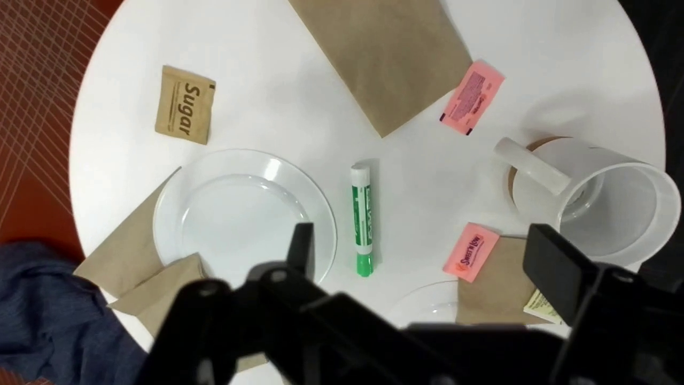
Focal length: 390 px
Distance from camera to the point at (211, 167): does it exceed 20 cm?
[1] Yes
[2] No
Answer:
1
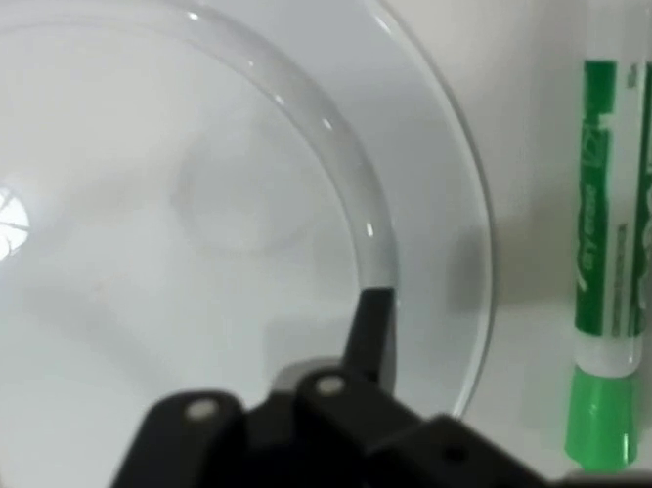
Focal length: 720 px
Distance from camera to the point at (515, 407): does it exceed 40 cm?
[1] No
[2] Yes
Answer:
1
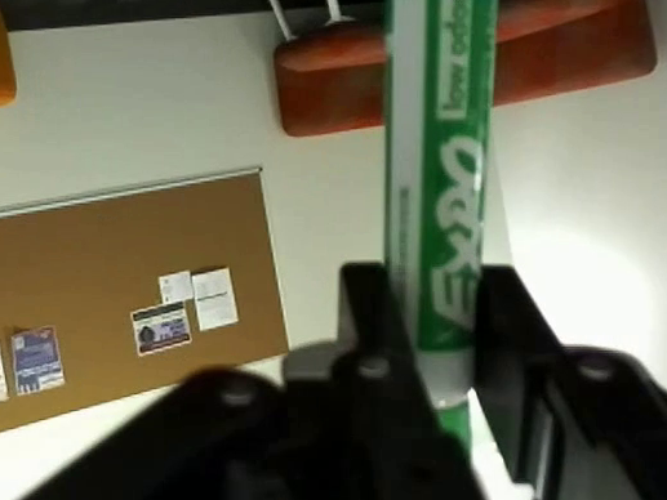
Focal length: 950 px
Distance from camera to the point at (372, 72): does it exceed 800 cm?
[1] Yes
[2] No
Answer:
2
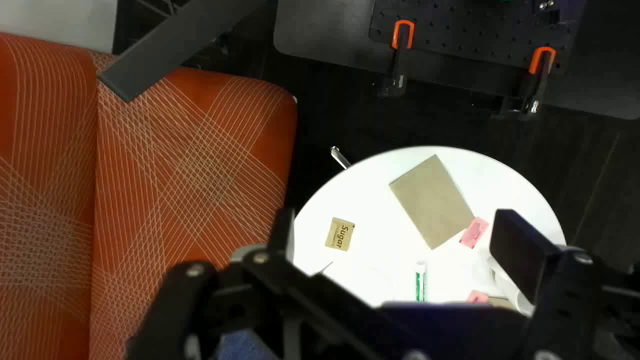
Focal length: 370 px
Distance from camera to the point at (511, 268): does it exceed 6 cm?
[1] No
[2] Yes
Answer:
2
